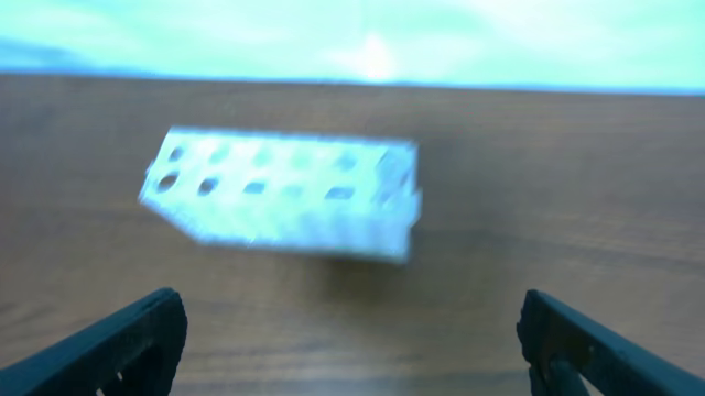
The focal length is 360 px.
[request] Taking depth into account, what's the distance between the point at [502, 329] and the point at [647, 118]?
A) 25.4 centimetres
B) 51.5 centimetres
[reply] A) 25.4 centimetres
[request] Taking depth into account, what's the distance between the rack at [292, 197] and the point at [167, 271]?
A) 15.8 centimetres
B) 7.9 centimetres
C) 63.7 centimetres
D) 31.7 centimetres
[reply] A) 15.8 centimetres
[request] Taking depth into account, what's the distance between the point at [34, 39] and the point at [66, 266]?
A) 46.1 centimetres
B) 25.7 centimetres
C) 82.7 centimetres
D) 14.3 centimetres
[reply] B) 25.7 centimetres
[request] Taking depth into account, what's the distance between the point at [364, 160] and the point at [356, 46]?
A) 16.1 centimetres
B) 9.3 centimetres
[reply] A) 16.1 centimetres
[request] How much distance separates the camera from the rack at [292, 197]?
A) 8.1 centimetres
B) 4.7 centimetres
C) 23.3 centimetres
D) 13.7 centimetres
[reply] C) 23.3 centimetres
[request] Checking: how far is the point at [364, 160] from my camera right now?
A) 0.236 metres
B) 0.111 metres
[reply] A) 0.236 metres
